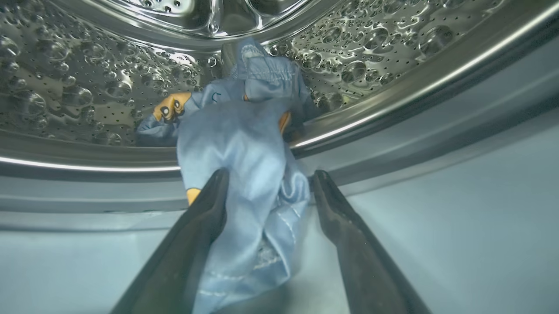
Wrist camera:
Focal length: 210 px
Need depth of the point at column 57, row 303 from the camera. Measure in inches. Around 3.8in.
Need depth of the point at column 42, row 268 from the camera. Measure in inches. Around 3.8in.
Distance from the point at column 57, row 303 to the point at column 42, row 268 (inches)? Around 0.7in.
